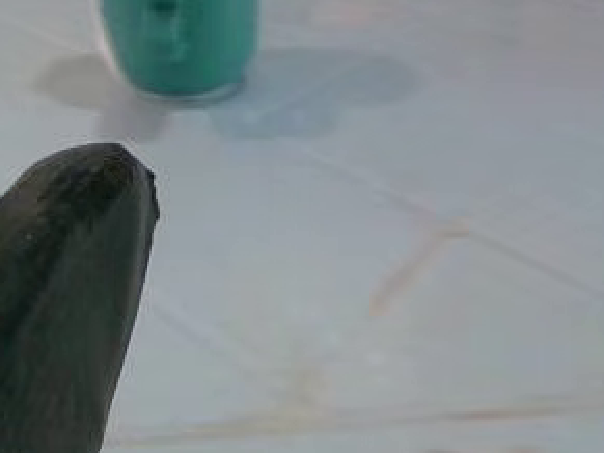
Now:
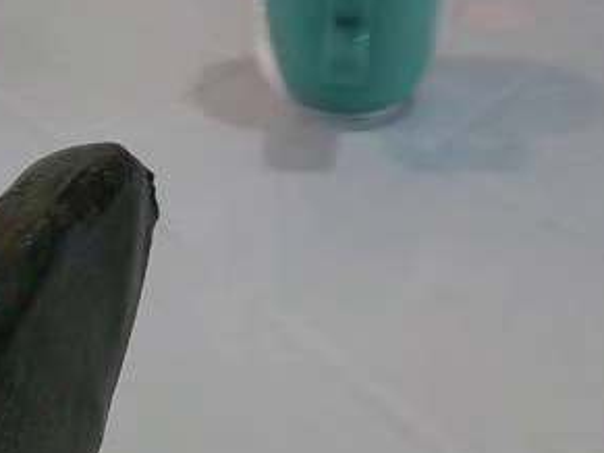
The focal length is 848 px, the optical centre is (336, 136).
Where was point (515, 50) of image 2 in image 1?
[348, 43]
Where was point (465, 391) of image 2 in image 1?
[245, 302]
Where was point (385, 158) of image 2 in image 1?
[210, 131]
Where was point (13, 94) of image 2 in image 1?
out of view
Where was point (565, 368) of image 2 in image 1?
[334, 282]
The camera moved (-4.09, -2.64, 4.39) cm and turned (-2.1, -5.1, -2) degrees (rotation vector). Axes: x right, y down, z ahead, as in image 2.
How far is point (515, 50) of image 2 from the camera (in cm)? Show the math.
Same point in image 1: (348, 43)
Lens distortion: small
Without the rotation = (348, 43) rotated by (2.1, 5.1, 2) degrees = (428, 13)
Parallax in x = 428 - 515 = -87 px
Pixels from centre = 428 - 336 = 92 px
Depth = (focal length × move right - pixels from centre × move ahead) / parallax = (848 × (-4.09) - 92 × 4.39) / (-87) = (-3468.32 - 403.88) / (-87) = -3872.2 / (-87) = 44.5 cm
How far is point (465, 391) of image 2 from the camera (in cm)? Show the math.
Same point in image 1: (245, 302)
Lens distortion: small
Without the rotation = (245, 302) rotated by (2.1, 5.1, 2) degrees = (316, 267)
Parallax in x = 316 - 465 = -149 px
Pixels from centre = 316 - 336 = -20 px
Depth = (focal length × move right - pixels from centre × move ahead) / parallax = (848 × (-4.09) - (-20) × 4.39) / (-149) = (-3468.32 - (-87.8)) / (-149) = -3380.52 / (-149) = 22.7 cm
